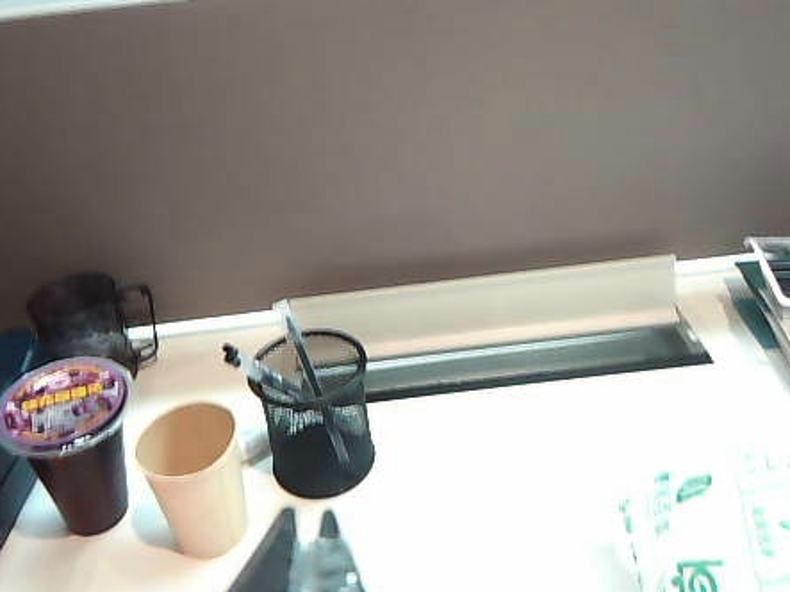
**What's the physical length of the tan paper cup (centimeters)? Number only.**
10.8

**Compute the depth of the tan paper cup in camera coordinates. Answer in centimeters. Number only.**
53.4

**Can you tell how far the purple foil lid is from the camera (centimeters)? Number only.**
54.8

